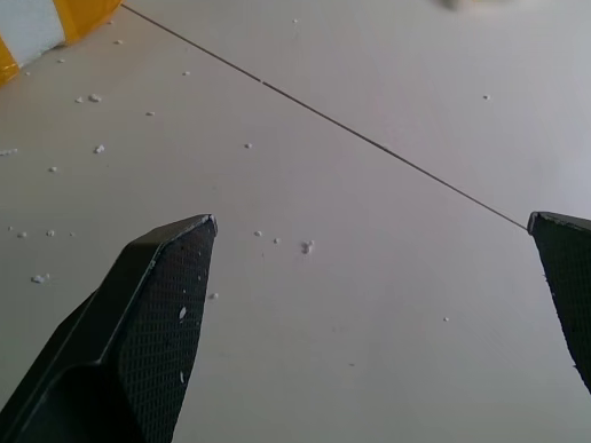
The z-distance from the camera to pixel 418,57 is 31.3 cm.
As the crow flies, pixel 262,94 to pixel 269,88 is 0.7 cm.
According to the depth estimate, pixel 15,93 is 24.6 cm from the camera.
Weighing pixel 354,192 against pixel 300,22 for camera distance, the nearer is pixel 354,192.
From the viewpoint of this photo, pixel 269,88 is 27.5 cm away.
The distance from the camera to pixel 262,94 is 27.2 cm.
